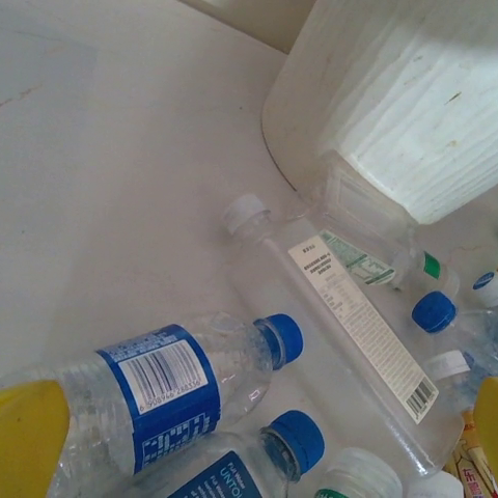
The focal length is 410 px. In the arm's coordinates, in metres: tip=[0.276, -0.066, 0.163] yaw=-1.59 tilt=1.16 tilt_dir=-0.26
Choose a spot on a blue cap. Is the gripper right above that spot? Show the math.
Blue cap: pixel (434, 311)
Spot straight below the gripper: (146, 469)
Offset right in the image: about 0.210 m
Offset up in the image: about 0.125 m
Image right, in the arm's axes = (cos(yaw), sin(yaw)) = (cos(-1.59), sin(-1.59)) = (-0.019, -1.000)
Image up, in the arm's axes = (-sin(yaw), cos(yaw)) = (1.000, -0.019)
Move = offset right * image right + offset up * image up = 0.210 * (-0.019, -1.000) + 0.125 * (1.000, -0.019) = (0.121, -0.212) m
New position = tip + move = (0.276, -0.066) + (0.121, -0.212) = (0.397, -0.278) m
Distance to move = sqrt(0.121^2 + (-0.212)^2) = 0.244 m
Lined up (within 0.02 m)? 0.244 >= 0.02, so no
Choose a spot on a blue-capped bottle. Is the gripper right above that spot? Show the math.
Blue-capped bottle: pixel (143, 394)
Spot straight below the gripper: (146, 469)
Offset right in the image: about -0.010 m
Offset up in the image: about 0.024 m
Image right, in the arm's axes = (cos(yaw), sin(yaw)) = (cos(-1.59), sin(-1.59)) = (-0.019, -1.000)
Image up, in the arm's axes = (-sin(yaw), cos(yaw)) = (1.000, -0.019)
Move = offset right * image right + offset up * image up = -0.010 * (-0.019, -1.000) + 0.024 * (1.000, -0.019) = (0.024, 0.010) m
New position = tip + move = (0.276, -0.066) + (0.024, 0.010) = (0.300, -0.056) m
Distance to move = sqrt(0.024^2 + 0.010^2) = 0.026 m
Lined up (within 0.02 m)? 0.026 >= 0.02, so no
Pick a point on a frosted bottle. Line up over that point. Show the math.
Frosted bottle: pixel (371, 389)
Spot straight below the gripper: (146, 469)
Offset right in the image: about 0.120 m
Offset up in the image: about 0.047 m
Image right, in the arm's axes = (cos(yaw), sin(yaw)) = (cos(-1.59), sin(-1.59)) = (-0.019, -1.000)
Image up, in the arm's axes = (-sin(yaw), cos(yaw)) = (1.000, -0.019)
Move = offset right * image right + offset up * image up = 0.120 * (-0.019, -1.000) + 0.047 * (1.000, -0.019) = (0.045, -0.121) m
New position = tip + move = (0.276, -0.066) + (0.045, -0.121) = (0.321, -0.187) m
Distance to move = sqrt(0.045^2 + (-0.121)^2) = 0.129 m
Lined up to begin with (within 0.02 m)? 0.129 >= 0.02, so no
